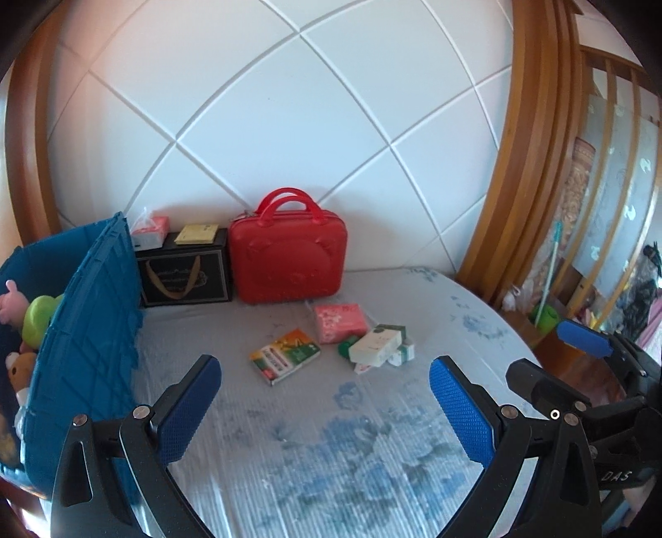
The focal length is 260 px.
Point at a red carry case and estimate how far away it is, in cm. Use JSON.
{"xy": [284, 255], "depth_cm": 59.4}
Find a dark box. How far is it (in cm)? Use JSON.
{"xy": [176, 273], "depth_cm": 57.7}
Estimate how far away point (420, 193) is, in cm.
78.5
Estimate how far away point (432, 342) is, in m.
0.64
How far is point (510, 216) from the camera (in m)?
0.80
